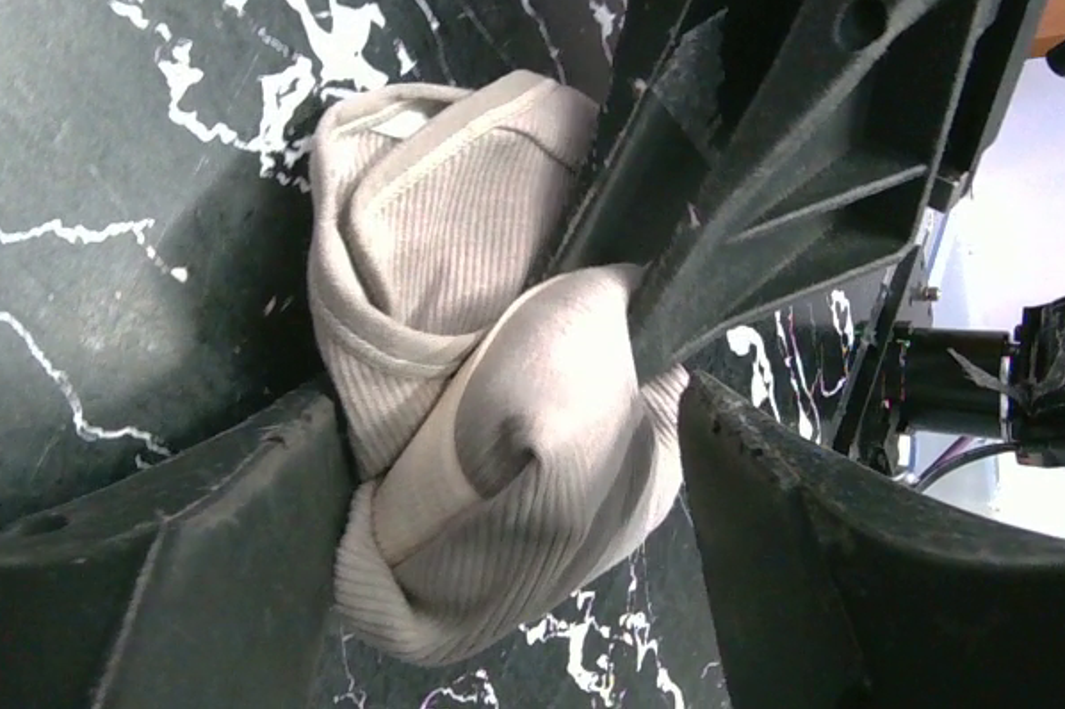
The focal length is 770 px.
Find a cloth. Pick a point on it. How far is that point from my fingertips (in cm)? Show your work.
Where the fingertips would meet: at (516, 384), depth ≈ 14.9 cm
Cloth: at (513, 444), depth ≈ 11.8 cm
Ahead = object depth - fingertip depth = 11.8 - 14.9 = -3.1 cm
Right of the fingertips ≈ 0.0 cm
Down from the fingertips ≈ 0.6 cm
Distance = √(ahead² + right² + down²) = √((-3.1)² + 0.0² + 0.6²) = 3.2 cm
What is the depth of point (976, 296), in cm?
69.8
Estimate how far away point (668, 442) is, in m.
0.149
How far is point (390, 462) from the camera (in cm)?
13.3
